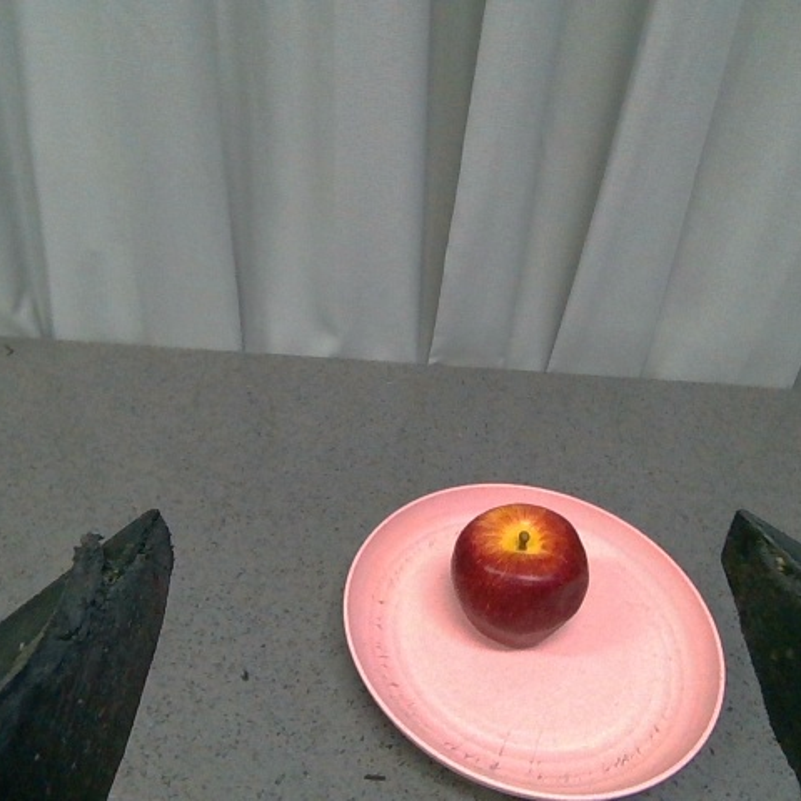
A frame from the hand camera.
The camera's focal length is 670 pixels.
Q1. As the picture shows it, must the plate at (598, 713) be moved right or left so that it lines up with the unmoving gripper?
A1. left

Q2. Is the robot hand farther left than the apple? Yes or no?
A2. Yes.

Q3. In the photo, compared with the apple, is the plate at (598, 713) down or up?
A3. down

Q4. Would going 20in forward take the gripper's fingertips beyond the apple? Yes or no?
A4. Yes.

